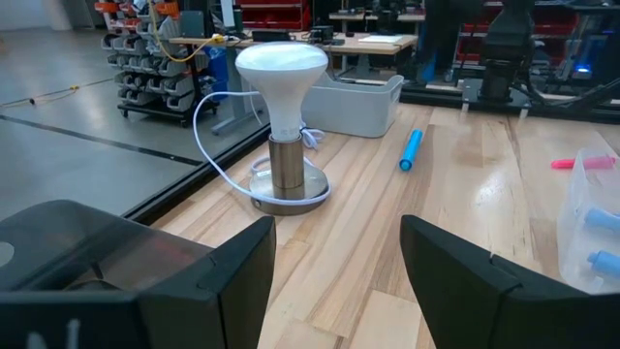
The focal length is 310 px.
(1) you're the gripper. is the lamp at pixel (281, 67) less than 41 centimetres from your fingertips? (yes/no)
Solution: Yes.
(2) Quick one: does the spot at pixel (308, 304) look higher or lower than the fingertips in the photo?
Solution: Lower.
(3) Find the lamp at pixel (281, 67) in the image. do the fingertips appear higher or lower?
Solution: Lower.
